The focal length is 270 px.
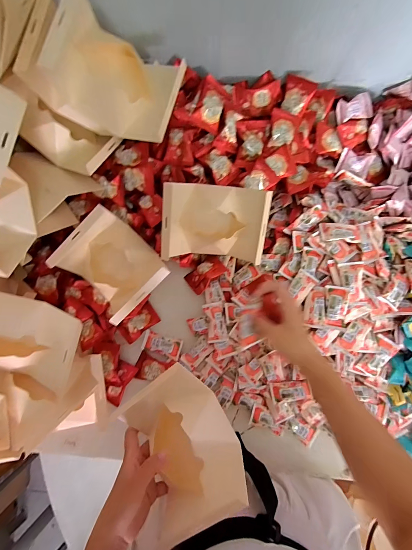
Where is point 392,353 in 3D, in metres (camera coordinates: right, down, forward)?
(0.328, 0.138, 0.478)

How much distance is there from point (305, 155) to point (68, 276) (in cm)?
49.5

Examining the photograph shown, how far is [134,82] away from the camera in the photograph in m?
0.404

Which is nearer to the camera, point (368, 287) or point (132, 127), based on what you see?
point (132, 127)

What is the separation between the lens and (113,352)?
1.629 feet

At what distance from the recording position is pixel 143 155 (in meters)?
0.484

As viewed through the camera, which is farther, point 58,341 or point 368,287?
point 368,287

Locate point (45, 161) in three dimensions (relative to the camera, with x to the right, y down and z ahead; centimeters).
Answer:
(-26.9, -18.9, 45.5)

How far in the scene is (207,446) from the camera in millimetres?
339

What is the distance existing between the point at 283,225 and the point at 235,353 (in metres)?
0.259

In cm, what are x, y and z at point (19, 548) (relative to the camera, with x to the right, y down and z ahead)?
(-51.4, 75.3, 74.8)

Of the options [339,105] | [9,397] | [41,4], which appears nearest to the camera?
[41,4]

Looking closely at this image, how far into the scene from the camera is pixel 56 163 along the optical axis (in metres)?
0.461

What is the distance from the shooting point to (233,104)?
48.4cm

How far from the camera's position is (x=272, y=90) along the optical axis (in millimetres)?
476

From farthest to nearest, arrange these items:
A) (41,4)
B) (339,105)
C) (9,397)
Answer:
(339,105) → (9,397) → (41,4)

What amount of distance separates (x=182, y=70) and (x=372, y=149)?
357mm

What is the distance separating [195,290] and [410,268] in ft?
1.261

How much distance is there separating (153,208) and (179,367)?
279mm

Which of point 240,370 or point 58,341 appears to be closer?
point 58,341

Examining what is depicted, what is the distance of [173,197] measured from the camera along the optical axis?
43.4 cm

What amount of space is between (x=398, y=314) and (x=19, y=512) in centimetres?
152.4

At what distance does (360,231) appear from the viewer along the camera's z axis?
0.477 metres
